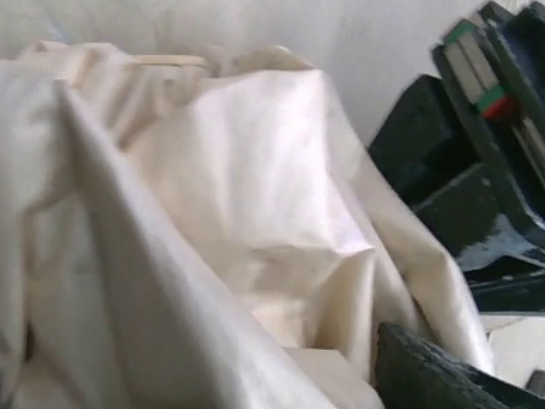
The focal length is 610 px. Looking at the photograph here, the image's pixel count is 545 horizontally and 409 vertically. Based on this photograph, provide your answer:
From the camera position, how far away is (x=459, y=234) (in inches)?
5.57

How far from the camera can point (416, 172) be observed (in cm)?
15.8

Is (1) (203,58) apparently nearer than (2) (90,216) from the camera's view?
No

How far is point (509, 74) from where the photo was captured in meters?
0.142

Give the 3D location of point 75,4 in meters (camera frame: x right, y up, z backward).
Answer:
(-0.050, 0.050, -0.156)

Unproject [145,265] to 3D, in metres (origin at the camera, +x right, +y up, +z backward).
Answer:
(-0.021, -0.010, -0.100)

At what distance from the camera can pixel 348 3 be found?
22.1 cm

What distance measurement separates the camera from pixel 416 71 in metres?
0.250

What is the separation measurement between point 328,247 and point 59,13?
0.298 feet

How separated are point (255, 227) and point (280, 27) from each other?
0.346 feet

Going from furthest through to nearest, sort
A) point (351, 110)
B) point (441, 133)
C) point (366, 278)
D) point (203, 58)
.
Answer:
1. point (351, 110)
2. point (203, 58)
3. point (441, 133)
4. point (366, 278)

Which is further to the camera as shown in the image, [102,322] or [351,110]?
[351,110]

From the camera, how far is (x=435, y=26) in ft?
0.834

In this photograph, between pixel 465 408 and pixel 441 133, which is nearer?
pixel 465 408

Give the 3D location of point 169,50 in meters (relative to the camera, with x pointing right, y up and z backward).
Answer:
(-0.029, 0.043, -0.176)

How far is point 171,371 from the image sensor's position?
0.329 feet

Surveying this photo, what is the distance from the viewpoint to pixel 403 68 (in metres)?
0.245

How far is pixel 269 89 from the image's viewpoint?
123mm

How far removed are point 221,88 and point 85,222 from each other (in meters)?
0.037

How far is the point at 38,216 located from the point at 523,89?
0.103 meters

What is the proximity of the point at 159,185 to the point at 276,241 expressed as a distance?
0.081 feet

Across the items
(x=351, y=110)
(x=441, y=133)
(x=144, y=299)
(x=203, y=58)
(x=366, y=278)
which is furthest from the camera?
(x=351, y=110)
